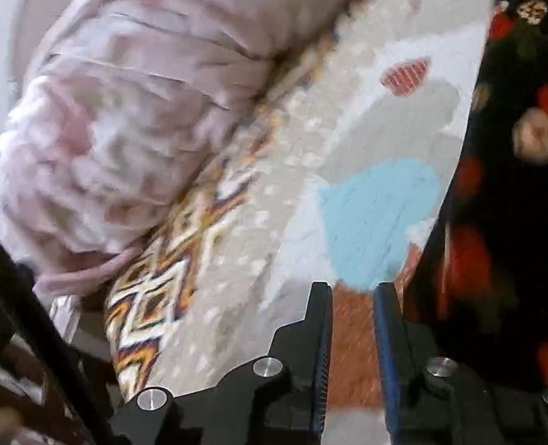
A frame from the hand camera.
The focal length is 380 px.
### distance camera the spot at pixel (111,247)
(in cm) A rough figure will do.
57 cm

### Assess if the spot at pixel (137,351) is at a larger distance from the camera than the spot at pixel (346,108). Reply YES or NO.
YES

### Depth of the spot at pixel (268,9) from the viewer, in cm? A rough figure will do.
41 cm

